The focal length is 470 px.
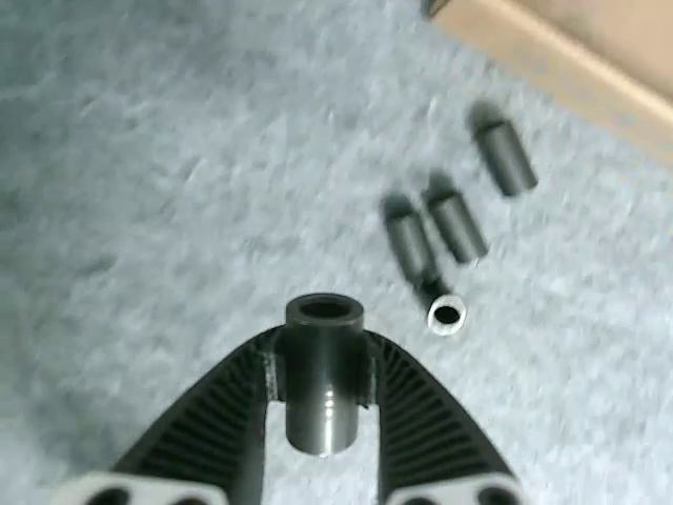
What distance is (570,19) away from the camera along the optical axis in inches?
8.63

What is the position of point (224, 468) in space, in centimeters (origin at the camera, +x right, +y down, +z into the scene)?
(-2.1, 3.7, 8.1)

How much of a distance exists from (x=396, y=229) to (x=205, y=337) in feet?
0.370

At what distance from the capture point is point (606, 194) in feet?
0.788

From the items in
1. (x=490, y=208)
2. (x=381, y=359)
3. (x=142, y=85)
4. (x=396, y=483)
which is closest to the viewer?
(x=396, y=483)

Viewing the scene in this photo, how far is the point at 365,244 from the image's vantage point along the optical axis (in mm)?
239

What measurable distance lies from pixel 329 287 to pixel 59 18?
17.1 centimetres

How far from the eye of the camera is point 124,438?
0.256 m

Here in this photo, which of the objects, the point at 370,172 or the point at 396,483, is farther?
the point at 370,172

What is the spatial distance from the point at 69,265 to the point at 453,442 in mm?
214

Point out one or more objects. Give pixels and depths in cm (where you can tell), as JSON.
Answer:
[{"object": "black sleeve", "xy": [323, 315]}, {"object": "cardboard box", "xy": [547, 58], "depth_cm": 18.0}]

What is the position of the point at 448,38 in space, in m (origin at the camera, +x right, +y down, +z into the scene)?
(0.045, -0.098, 0.218)

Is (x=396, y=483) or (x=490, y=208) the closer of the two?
(x=396, y=483)

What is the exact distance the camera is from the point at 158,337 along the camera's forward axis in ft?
0.798

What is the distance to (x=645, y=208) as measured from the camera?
24.3 centimetres

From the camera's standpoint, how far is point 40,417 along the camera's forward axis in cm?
25.1

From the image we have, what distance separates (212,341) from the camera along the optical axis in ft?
0.807

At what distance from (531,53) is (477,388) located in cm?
17.1
